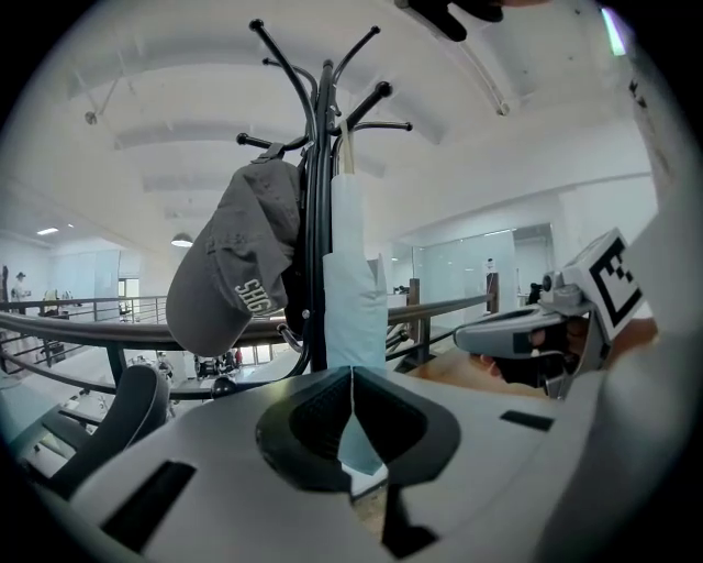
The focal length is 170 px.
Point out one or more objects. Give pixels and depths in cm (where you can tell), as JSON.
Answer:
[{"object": "coat stand", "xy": [319, 165], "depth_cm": 20.8}, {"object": "folded umbrella", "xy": [355, 264]}]

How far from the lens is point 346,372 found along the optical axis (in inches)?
3.74

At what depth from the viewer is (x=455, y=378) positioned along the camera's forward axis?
27.59 inches

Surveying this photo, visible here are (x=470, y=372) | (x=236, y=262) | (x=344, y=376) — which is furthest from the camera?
(x=470, y=372)

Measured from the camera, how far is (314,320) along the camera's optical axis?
8.07 inches

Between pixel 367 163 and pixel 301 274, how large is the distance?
3903 millimetres

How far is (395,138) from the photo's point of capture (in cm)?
239.4

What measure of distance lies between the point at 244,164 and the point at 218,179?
32.12 inches

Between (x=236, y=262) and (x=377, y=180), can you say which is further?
(x=377, y=180)

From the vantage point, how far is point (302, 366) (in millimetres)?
206

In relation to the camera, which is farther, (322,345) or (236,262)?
(322,345)

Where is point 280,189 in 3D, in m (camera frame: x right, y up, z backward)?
(-0.083, 0.112, -0.172)

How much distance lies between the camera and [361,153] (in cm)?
281.3

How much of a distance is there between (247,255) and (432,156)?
4011 millimetres

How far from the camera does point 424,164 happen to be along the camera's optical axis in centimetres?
283.8

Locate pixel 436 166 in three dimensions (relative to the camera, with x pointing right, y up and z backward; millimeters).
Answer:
(1707, 2363, -2707)

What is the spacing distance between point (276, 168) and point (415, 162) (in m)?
3.972

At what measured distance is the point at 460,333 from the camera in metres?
0.155
